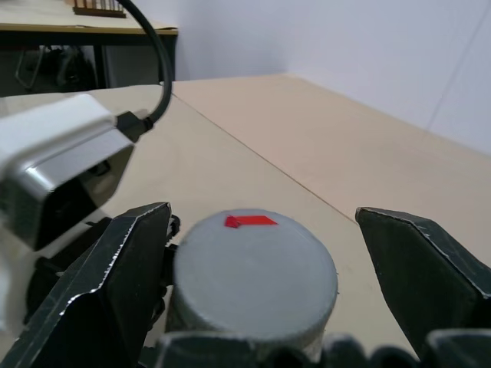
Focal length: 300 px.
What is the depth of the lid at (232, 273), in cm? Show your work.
Actual size ≈ 4.8 cm
Edges: (174, 262), (337, 294)
Apparent size = √((337 − 174)² + (294 − 262)²) = 166 px
Depth = focal length × actual size ÷ apparent size = 300 × 4.8 ÷ 166 = 8.7 cm
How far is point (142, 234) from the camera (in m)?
0.07
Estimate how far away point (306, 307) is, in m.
0.08
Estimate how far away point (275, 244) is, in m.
0.09
